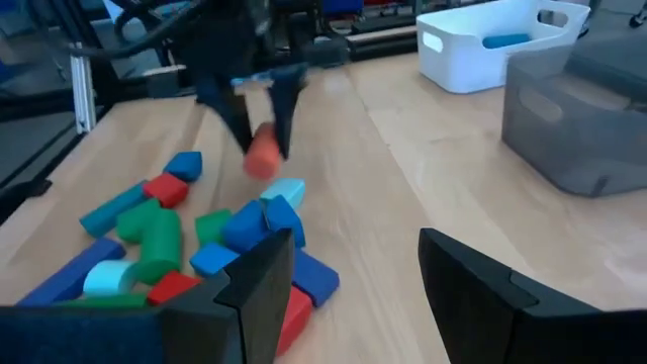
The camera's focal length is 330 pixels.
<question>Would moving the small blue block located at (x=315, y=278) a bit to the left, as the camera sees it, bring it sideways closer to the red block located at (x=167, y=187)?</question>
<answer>yes</answer>
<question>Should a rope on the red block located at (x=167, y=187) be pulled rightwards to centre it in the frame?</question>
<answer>yes</answer>
